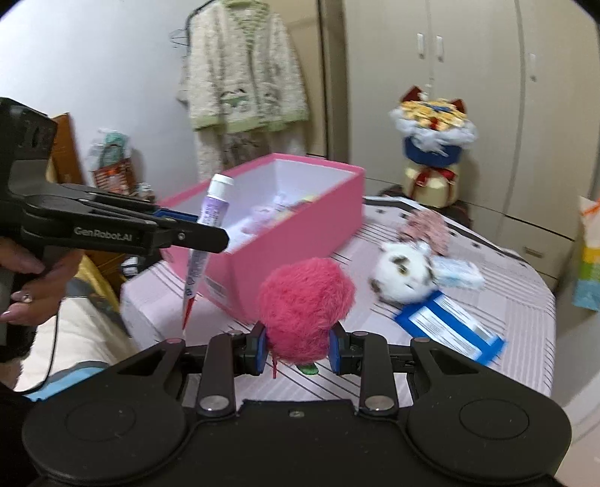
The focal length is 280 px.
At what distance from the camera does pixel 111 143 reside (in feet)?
3.727

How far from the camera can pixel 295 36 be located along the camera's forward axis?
1060mm

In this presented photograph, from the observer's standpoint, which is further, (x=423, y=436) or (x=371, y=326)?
(x=371, y=326)

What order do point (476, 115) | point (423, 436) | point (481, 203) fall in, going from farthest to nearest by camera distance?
point (481, 203), point (476, 115), point (423, 436)

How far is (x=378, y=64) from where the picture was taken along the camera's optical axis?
0.867 meters

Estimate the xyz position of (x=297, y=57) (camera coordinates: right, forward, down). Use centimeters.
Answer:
(0.2, 112.7, -100.7)

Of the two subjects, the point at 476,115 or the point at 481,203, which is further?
the point at 481,203

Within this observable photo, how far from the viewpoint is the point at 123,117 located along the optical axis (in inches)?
46.85

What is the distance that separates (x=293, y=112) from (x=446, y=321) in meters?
1.178

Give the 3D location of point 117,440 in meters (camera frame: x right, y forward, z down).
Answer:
(-0.036, 0.039, 0.036)

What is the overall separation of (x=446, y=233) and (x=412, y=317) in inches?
6.22

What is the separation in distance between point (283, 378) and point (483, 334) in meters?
0.232

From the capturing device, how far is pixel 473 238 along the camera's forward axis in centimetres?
49.1

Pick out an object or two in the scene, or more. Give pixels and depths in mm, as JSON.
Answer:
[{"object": "fluffy pink pompom", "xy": [306, 309], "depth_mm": 119}]

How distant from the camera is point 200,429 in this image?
49mm

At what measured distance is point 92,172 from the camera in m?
1.185

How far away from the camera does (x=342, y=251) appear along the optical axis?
453 millimetres

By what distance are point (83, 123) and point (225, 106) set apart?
86.1 centimetres
